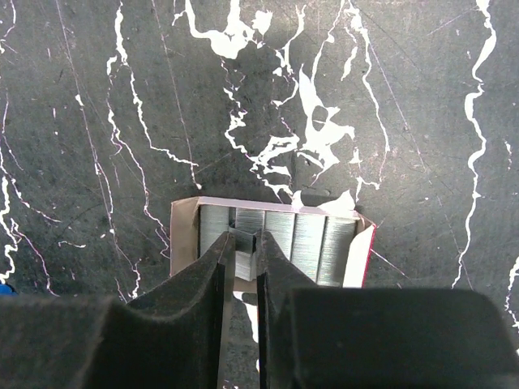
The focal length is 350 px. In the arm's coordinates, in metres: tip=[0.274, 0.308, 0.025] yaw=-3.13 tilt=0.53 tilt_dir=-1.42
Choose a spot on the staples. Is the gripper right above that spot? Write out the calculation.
Staples: at (245, 259)
Where the gripper would land: (245, 235)
Error right in the picture ≈ 0.000 m
Error up in the picture ≈ -0.011 m
Picture right, in the arm's axes = (cos(yaw), sin(yaw)) = (cos(-3.13), sin(-3.13)) = (-1.000, -0.012)
Picture up, in the arm's axes = (-sin(yaw), cos(yaw)) = (0.012, -1.000)
Move = error right × picture right + error up × picture up = 0.000 × (-1.000, -0.012) + (-0.011) × (0.012, -1.000) = (0.000, 0.011) m
Target = tip + move = (0.274, 0.308) + (0.000, 0.011) = (0.274, 0.319) m
Distance to move = √(0.000² + 0.011²) = 0.011 m
Lined up (within 0.02 m)? 0.011 < 0.02, so yes
